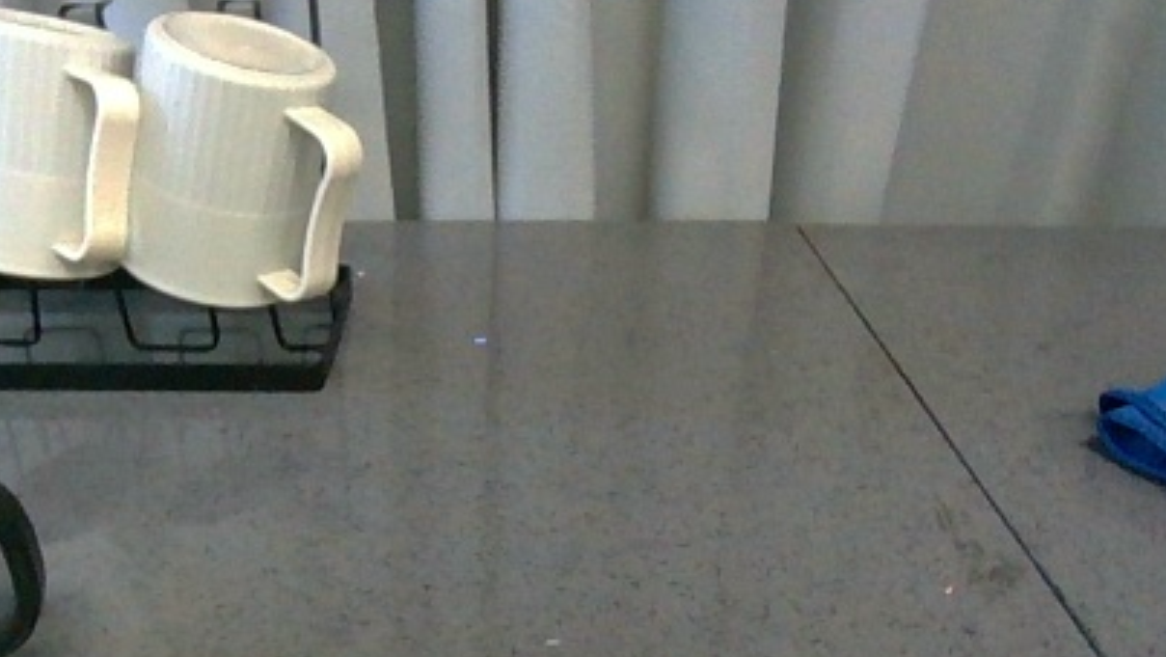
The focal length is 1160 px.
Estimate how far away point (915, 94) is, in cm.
70.9
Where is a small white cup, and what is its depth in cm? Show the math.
Position in the image: (39, 102)
Endpoints: (25, 275), (42, 15)
Size in the image = √((42 − 25)² + (275 − 15)²) = 261 px
Physical size ≈ 10.2 cm
Distance = focal length × physical size ÷ size in the image = 1160 × 10.2 ÷ 261 = 45.3 cm
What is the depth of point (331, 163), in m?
0.429
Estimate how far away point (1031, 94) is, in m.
0.714
